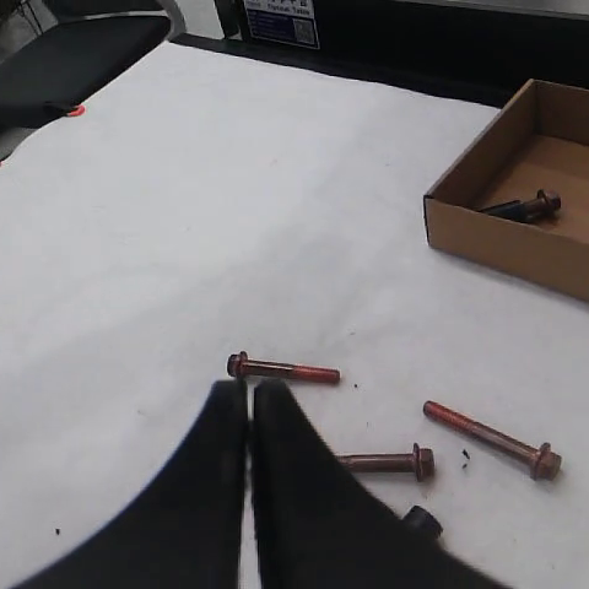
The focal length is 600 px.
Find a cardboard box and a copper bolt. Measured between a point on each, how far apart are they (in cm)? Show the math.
Cardboard box: pixel (561, 138), depth: about 47.5 cm
Copper bolt: pixel (242, 367), depth: about 39.3 cm
Difference in the image plane: about 30.0 cm
Depth difference = 47.5 - 39.3 = 8.2 cm
Distance = sqrt(difference in the image plane^2 + depth difference^2) = sqrt(30.0^2 + 8.2^2) = 31.1 cm
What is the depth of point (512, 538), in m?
0.295
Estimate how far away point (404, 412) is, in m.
0.355
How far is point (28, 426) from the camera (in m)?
0.424
